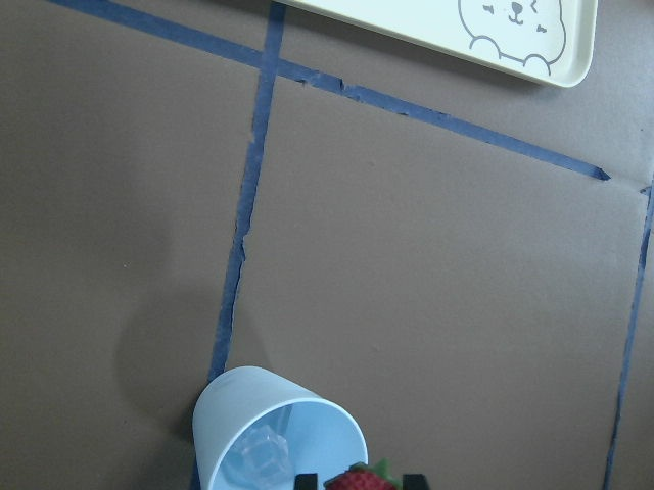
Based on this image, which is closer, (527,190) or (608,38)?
(527,190)

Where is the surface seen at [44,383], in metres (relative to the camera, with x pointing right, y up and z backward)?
(-0.141, -0.068, -0.236)

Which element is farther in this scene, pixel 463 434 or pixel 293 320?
pixel 463 434

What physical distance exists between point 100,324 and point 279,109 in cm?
15.4

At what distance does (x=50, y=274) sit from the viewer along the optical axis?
0.23 m

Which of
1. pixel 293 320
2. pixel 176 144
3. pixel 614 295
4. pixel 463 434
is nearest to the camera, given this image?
pixel 176 144

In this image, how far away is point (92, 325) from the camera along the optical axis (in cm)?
24.4

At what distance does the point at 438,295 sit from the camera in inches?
13.60

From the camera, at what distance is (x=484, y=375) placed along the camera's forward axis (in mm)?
372

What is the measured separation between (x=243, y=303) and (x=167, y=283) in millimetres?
45

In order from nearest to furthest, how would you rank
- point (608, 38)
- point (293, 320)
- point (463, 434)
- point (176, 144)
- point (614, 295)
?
point (176, 144)
point (293, 320)
point (463, 434)
point (608, 38)
point (614, 295)

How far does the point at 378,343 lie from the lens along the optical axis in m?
0.33

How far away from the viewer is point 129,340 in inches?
9.95

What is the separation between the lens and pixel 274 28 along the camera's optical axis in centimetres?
27.5

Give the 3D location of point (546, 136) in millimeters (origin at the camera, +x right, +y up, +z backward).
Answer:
(176, 90, -383)

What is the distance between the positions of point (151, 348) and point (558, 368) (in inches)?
13.24

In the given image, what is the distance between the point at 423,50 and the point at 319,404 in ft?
0.79

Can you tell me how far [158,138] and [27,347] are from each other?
0.405 feet

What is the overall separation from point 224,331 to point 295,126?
129mm

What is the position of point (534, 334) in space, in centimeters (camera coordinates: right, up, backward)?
(17.2, -7.2, -39.4)

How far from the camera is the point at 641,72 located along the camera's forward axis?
0.43 meters

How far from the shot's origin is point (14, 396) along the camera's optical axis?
23.1cm
